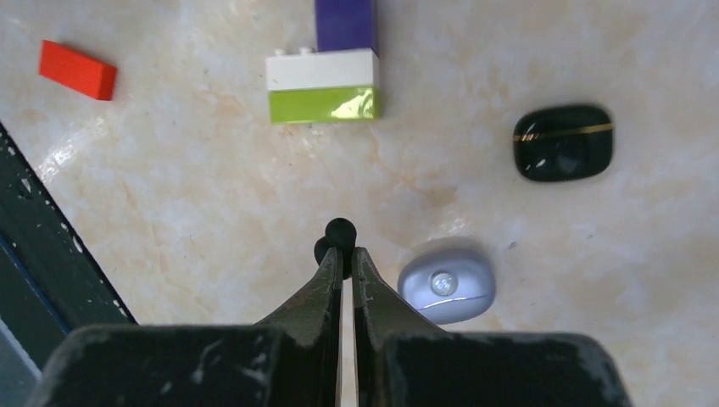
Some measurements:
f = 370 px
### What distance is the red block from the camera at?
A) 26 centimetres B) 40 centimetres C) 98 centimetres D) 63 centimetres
A

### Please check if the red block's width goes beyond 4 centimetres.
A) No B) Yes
A

